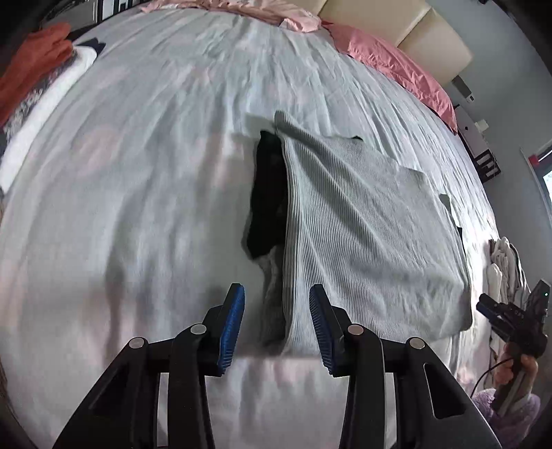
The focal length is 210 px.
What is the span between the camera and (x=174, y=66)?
0.22m

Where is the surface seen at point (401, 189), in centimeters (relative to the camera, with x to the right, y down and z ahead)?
(18.1, -6.5, 26.5)

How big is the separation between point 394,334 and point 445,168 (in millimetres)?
502

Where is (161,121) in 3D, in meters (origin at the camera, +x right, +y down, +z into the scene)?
(-0.126, -0.123, 0.184)

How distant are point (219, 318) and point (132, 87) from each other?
30.8 centimetres

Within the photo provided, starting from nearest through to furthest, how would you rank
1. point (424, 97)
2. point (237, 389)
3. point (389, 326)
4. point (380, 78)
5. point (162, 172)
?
1. point (237, 389)
2. point (162, 172)
3. point (389, 326)
4. point (380, 78)
5. point (424, 97)

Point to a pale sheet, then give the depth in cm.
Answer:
(137, 172), 15.8 cm

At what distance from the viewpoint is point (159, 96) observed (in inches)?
7.72

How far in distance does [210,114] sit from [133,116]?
0.10 m

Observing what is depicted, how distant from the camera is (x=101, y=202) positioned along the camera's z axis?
0.449 ft

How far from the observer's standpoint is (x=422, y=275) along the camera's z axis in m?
0.22

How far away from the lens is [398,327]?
0.19m

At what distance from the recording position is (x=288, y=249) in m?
0.15

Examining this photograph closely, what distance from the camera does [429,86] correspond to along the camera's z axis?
0.57m

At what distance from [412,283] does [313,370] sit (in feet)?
0.51

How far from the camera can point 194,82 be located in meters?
0.22

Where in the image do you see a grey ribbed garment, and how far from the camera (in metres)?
(362, 225), 0.196 metres

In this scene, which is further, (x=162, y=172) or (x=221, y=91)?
(x=221, y=91)

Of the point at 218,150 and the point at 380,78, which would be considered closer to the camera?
the point at 218,150
